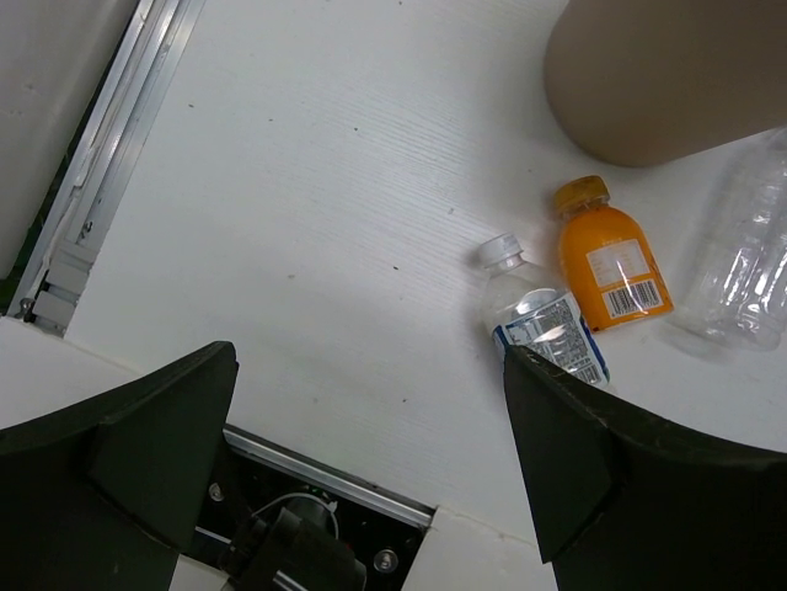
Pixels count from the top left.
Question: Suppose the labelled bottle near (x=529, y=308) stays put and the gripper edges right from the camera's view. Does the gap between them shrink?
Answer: yes

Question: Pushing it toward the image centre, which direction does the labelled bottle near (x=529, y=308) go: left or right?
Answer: left

